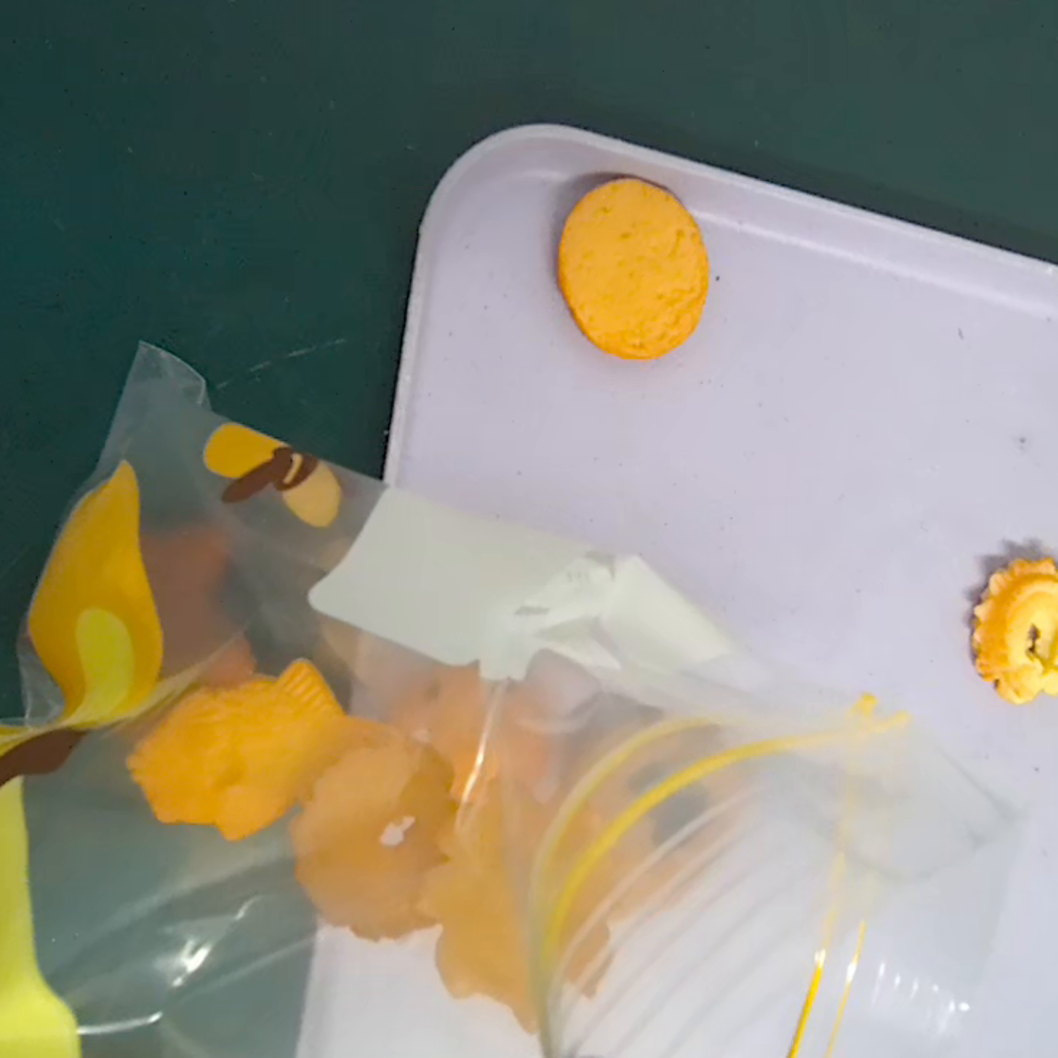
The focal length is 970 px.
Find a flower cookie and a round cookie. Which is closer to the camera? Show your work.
Flower cookie: at (1034, 627), depth: about 28.6 cm
Round cookie: at (631, 268), depth: about 25.2 cm
Comparison: 25.2 < 28.6
Closer: round cookie
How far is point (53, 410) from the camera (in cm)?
22.8
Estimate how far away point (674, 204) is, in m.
0.26
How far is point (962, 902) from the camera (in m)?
0.28
